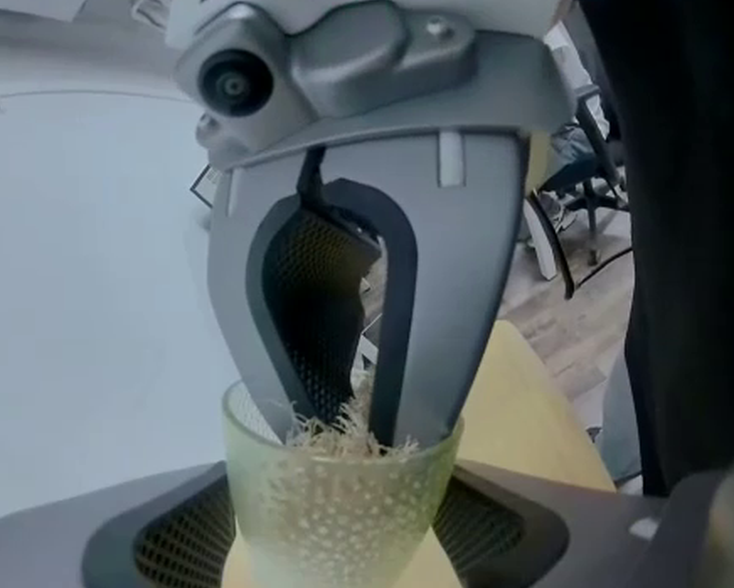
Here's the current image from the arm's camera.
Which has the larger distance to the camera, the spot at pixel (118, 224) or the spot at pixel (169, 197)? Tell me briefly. The spot at pixel (169, 197) is the more distant one.
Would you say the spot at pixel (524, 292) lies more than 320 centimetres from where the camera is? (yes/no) No.
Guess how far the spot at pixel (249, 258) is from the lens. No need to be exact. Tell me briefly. Roughly 9 centimetres.
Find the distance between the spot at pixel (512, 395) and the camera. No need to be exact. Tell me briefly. Maybe 24 centimetres.
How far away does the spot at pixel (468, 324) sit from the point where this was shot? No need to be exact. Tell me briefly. It's roughly 7 centimetres from the lens.
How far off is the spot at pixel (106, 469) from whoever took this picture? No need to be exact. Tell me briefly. I'd estimate 22 centimetres.
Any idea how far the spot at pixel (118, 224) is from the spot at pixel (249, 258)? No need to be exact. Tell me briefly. It comes to 81 centimetres.
